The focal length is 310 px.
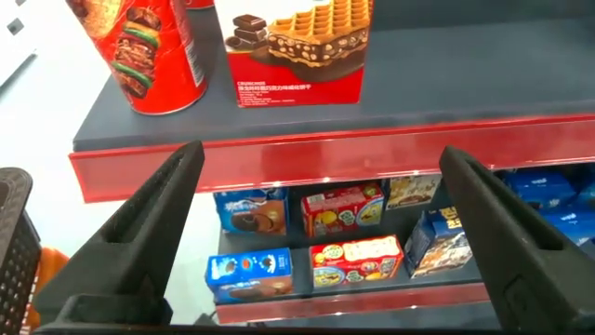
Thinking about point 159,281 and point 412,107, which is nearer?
point 159,281

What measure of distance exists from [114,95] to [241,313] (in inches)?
16.94

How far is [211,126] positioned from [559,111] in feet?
0.895

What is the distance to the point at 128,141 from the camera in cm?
23.8

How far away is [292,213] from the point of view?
2.099 feet

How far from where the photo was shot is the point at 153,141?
0.784 ft

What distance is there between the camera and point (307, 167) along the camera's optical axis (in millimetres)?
240

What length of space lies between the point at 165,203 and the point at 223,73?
0.217 m

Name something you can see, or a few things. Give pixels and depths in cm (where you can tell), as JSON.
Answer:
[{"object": "dark mesh basket", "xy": [14, 242]}, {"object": "red can", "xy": [138, 51], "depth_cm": 21.4}, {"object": "wafer box", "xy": [297, 46], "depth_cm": 20.8}]

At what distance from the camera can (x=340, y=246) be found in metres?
0.515

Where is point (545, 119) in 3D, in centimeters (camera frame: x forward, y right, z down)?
(22.8, 18.6, -3.9)

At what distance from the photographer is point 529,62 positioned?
0.274m

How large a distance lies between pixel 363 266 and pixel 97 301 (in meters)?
0.492

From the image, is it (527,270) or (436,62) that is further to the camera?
(436,62)

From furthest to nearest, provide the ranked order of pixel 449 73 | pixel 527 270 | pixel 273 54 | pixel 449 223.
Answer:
pixel 449 223
pixel 449 73
pixel 273 54
pixel 527 270

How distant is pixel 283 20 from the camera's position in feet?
0.636

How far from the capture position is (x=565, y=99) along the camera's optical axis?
23.9 centimetres

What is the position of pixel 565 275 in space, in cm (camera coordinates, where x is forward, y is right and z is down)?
(7.1, 6.3, 2.4)
